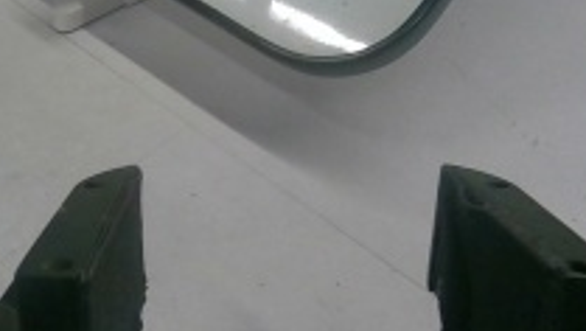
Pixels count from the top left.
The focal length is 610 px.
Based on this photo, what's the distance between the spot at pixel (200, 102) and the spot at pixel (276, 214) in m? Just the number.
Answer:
0.049
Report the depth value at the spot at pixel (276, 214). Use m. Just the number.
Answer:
0.171
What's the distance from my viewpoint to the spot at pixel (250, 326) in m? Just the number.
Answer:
0.147
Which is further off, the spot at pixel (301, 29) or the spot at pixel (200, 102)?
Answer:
spot at pixel (200, 102)
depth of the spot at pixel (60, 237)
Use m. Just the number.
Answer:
0.076
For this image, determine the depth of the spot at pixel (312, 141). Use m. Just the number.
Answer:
0.191
